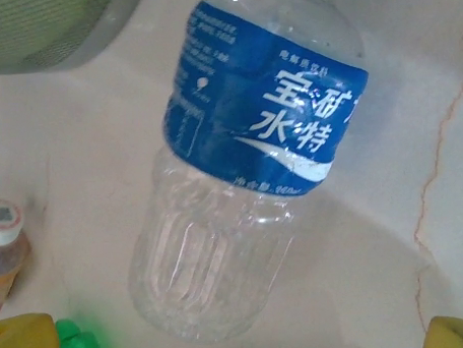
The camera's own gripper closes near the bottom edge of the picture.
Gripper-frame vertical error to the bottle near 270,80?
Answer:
Up: 5.0 centimeters.
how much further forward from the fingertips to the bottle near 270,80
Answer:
4.5 centimeters.
